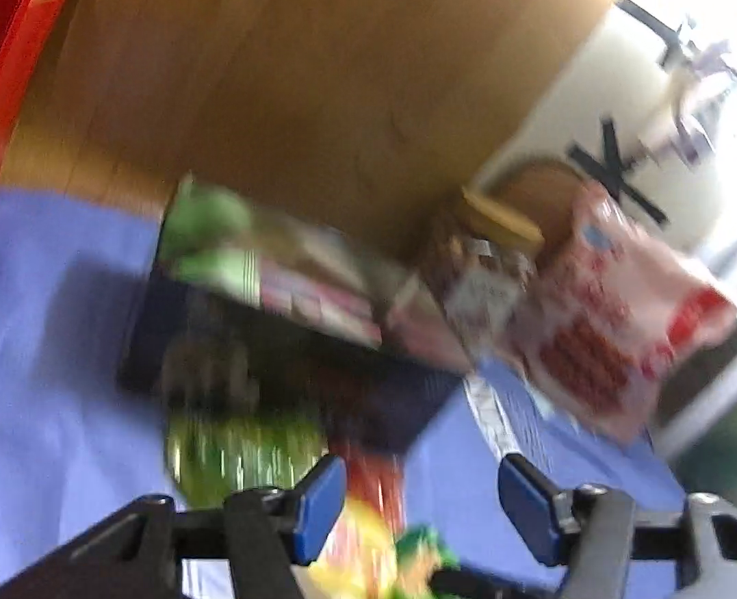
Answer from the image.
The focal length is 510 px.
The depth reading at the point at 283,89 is 0.384m.
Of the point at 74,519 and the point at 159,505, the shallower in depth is the point at 159,505.
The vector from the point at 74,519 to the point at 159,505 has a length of 0.135m.
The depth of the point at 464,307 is 0.446m.
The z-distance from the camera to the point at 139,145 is 0.376m.
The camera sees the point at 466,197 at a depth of 0.442m.
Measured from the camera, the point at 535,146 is 0.483m away.
